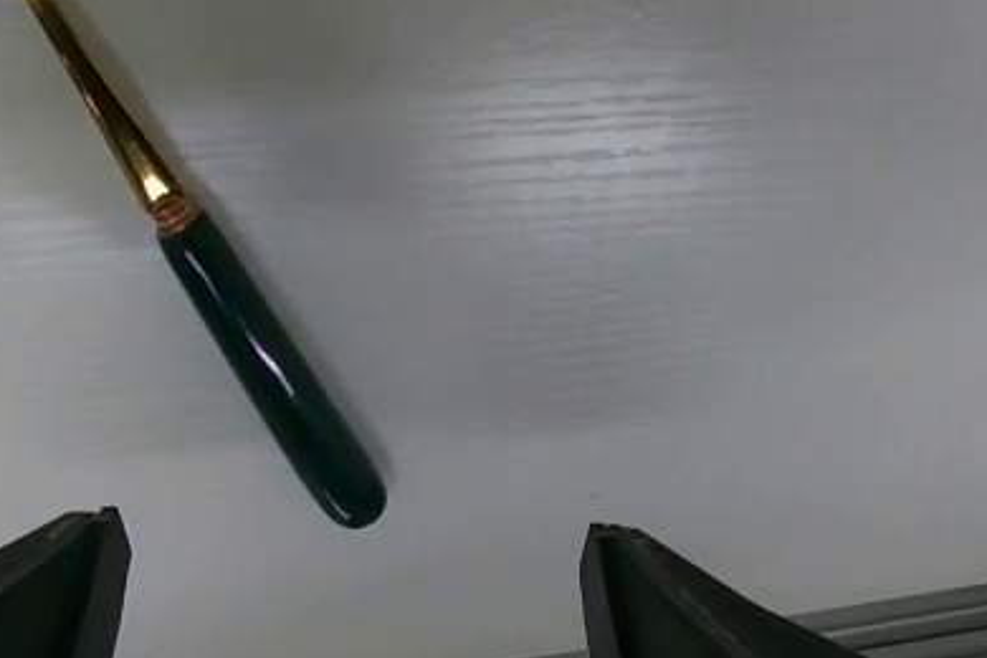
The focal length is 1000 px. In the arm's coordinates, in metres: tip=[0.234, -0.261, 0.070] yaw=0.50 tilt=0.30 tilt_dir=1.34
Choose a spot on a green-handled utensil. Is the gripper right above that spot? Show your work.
Green-handled utensil: at (282, 385)
Spot straight below the gripper: (300, 345)
Error right in the image ≈ -0.004 m
Error up in the image ≈ -0.007 m
Image right, in the arm's axes = (cos(yaw), sin(yaw)) = (cos(0.50), sin(0.50)) = (0.878, 0.479)
Image up, in the arm's axes = (-sin(yaw), cos(yaw)) = (-0.479, 0.878)
Move = error right · image right + error up · image up = -0.004 · (0.878, 0.479) + (-0.007) · (-0.479, 0.878) = (0.000, -0.008) m
Goal = tip + move = (0.234, -0.261) + (0.000, -0.008) = (0.234, -0.269) m
Distance to move = √(0.000² + (-0.008)²) = 0.008 m
Lined up (within 0.02 m)? 0.008 < 0.02, so yes
